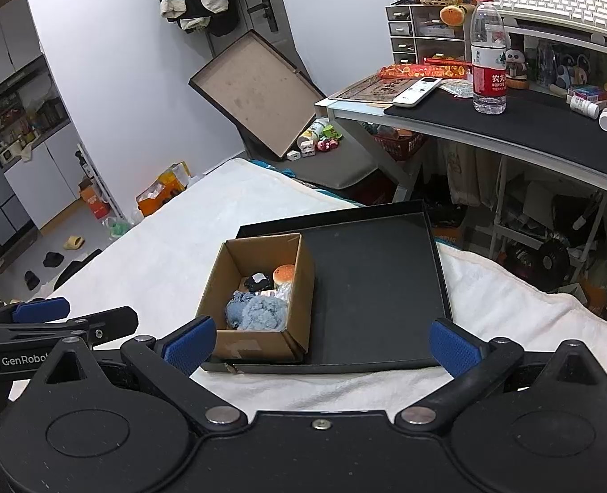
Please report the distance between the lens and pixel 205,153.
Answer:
197.1cm.
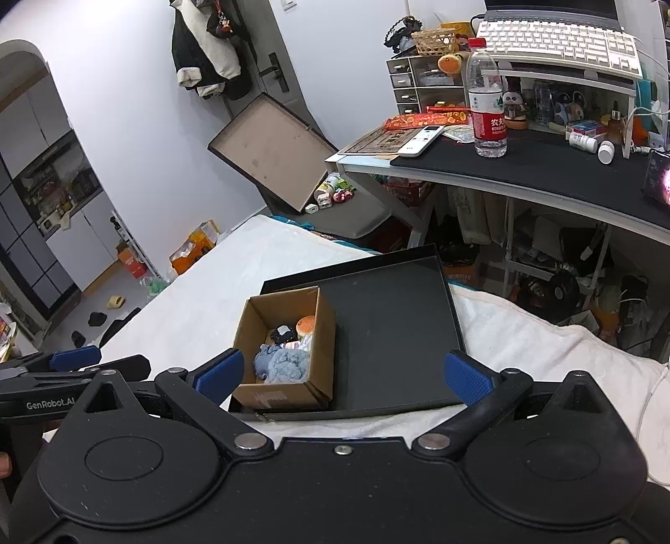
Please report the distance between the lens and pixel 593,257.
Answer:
61.9cm.
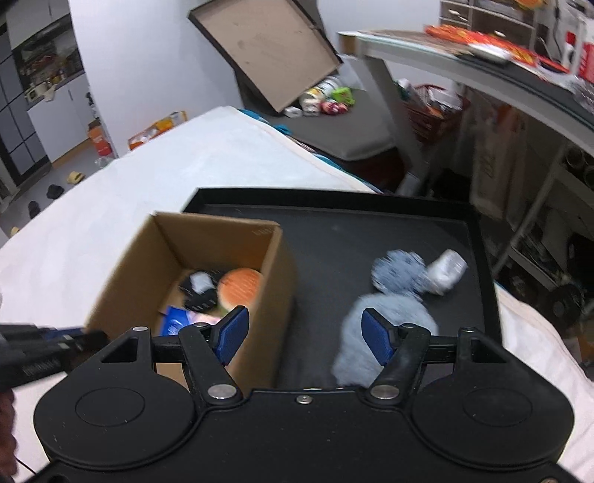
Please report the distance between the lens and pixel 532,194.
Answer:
45.8cm.
